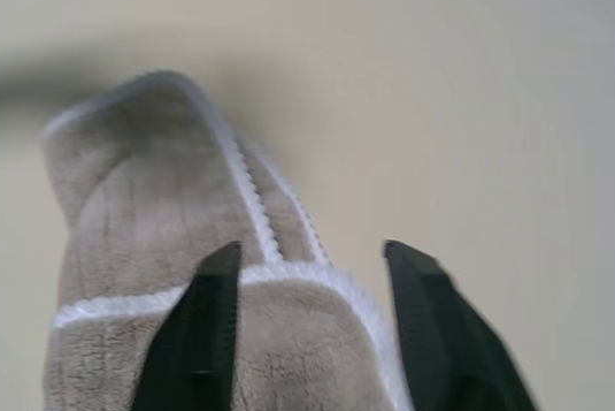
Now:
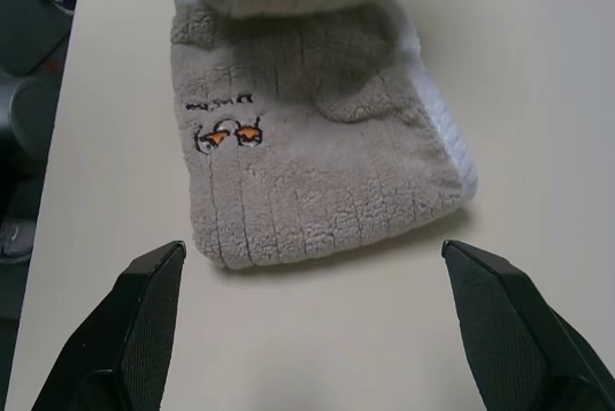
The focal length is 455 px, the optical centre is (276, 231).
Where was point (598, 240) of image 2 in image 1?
[549, 375]
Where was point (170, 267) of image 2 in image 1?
on the gripper
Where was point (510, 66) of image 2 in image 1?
[389, 203]
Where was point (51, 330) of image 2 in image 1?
out of view
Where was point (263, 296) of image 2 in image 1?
out of view
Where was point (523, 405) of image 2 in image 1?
on the gripper
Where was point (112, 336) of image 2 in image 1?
on the gripper
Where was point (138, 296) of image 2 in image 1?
on the gripper
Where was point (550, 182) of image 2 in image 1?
hidden
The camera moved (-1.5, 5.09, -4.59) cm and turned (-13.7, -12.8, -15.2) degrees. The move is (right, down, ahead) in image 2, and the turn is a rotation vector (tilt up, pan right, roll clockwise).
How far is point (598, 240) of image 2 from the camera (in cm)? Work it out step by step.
Match in image 1: (549, 375)
Lens distortion: small
Without the rotation = (549, 375) rotated by (13.7, 12.8, 15.2) degrees = (642, 362)
Parallax in y = 362 - 240 = 122 px
Pixels from centre = 362 - 231 = 131 px
Depth = (focal length × move down - pixels from centre × move ahead) / parallax = (455 × 5.09 - 131 × (-4.59)) / 122 = (2315.95 - (-601.29)) / 122 = 2917.24 / 122 = 23.9 cm
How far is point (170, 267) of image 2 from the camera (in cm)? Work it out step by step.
Match in image 1: it moves with the camera, so can't triangulate
Estimated depth ≈ 11.3 cm
